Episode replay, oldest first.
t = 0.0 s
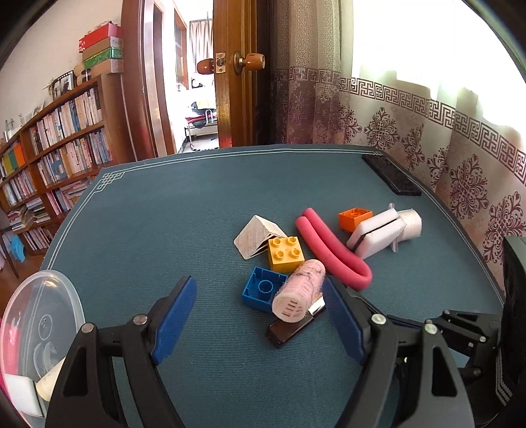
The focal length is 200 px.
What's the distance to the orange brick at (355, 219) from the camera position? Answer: approximately 209 mm
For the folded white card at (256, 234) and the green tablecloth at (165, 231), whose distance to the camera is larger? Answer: the green tablecloth
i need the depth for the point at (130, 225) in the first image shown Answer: approximately 253 mm
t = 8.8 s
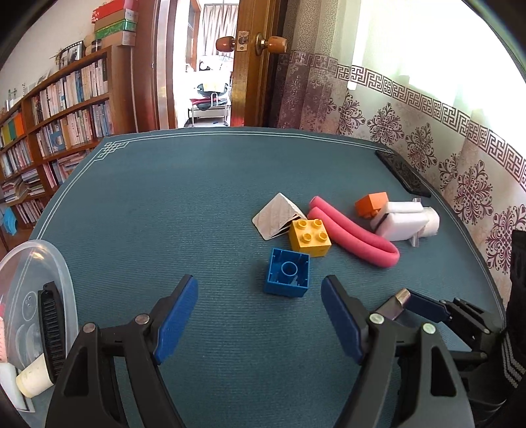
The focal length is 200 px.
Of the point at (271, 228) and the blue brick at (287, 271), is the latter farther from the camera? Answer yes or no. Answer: no
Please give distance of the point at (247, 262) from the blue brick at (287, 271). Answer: approximately 39 mm
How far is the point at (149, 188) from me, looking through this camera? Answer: approximately 237 mm
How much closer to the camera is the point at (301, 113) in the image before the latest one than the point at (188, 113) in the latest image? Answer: 2073 mm
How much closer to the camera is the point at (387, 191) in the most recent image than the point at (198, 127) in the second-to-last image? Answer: 2325 mm
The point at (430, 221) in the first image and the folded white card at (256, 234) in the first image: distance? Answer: approximately 304 mm
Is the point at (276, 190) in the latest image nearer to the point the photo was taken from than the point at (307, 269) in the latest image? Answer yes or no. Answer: no
